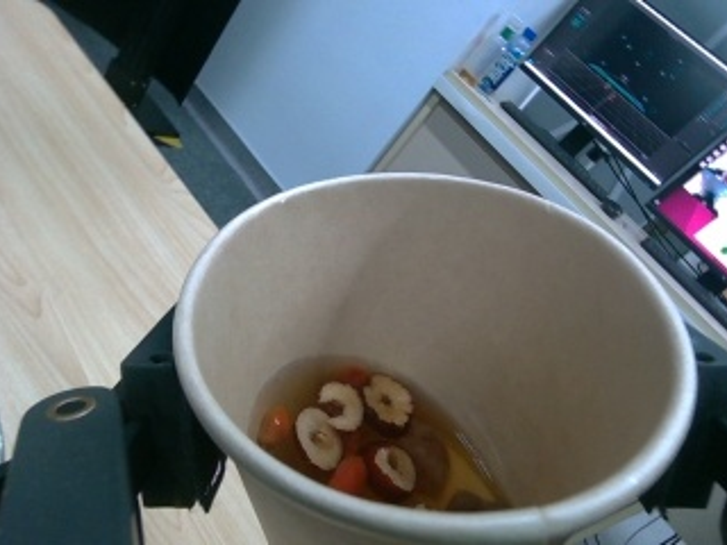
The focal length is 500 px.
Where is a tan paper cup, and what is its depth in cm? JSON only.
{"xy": [435, 275], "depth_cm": 11.6}
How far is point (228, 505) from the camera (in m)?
0.296
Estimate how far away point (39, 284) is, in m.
0.318
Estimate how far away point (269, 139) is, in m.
1.654
